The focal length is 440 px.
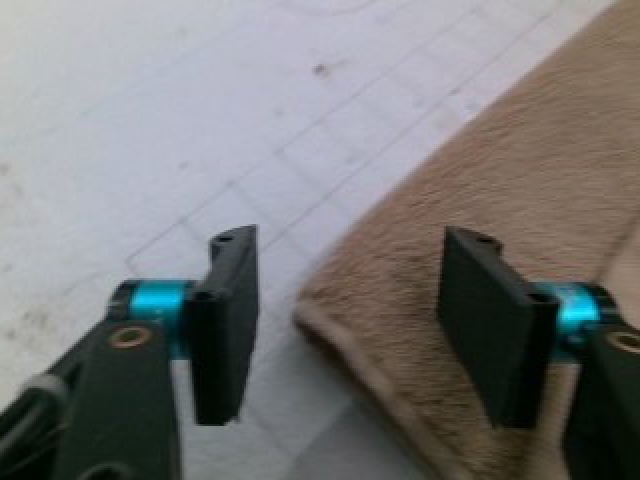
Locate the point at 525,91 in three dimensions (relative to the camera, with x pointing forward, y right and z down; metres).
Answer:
(0.164, 0.077, -0.056)

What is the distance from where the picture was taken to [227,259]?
0.274 ft

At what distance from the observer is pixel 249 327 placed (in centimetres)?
8.5

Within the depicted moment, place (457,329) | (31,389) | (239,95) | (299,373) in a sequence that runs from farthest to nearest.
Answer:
(239,95)
(299,373)
(457,329)
(31,389)

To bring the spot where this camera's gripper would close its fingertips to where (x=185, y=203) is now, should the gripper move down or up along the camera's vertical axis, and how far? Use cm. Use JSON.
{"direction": "up", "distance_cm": 1.9}

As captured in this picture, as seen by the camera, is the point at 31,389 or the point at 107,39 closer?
the point at 31,389

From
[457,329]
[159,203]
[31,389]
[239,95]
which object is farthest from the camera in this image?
[239,95]

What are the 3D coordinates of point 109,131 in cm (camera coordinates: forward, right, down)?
(14.4, -7.1, -3.7)

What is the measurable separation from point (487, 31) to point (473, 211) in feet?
0.348

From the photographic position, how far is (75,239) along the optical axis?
124mm

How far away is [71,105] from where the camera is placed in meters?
0.148

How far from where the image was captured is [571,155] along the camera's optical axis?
15.2cm

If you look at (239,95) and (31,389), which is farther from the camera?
(239,95)

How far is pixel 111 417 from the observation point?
0.171 ft

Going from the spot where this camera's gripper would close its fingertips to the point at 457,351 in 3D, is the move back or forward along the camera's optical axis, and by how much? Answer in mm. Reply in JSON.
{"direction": "back", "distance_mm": 22}

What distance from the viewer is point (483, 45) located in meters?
0.182

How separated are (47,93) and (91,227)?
0.060 metres

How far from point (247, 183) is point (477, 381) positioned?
8.9cm

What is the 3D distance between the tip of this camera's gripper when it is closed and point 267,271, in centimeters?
2.5

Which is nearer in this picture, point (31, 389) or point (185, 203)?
point (31, 389)

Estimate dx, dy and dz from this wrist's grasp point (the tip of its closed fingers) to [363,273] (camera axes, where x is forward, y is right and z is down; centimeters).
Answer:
(0.2, 0.5, 0.1)

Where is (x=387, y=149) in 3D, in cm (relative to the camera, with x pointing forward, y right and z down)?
(15.1, 2.3, -3.1)

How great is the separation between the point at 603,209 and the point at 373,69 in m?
0.094

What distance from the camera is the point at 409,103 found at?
16.2cm

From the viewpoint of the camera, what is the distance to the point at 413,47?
0.582ft

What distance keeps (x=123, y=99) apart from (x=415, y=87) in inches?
4.23

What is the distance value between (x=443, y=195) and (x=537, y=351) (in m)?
0.063
